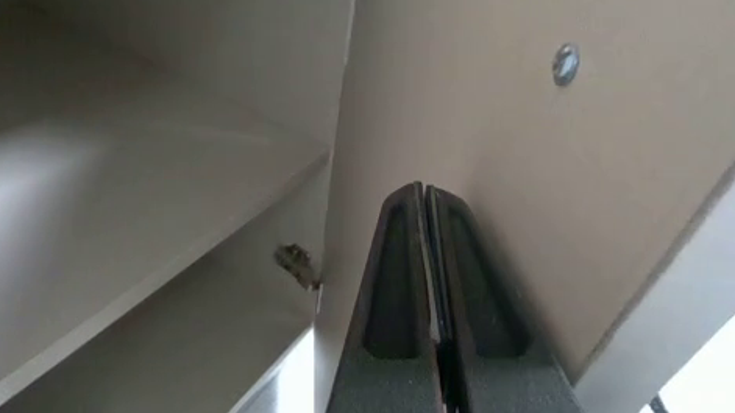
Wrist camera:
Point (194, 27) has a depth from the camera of 52 centimetres.
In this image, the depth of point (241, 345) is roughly 64 centimetres.
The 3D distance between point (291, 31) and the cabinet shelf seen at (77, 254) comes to 26 centimetres.
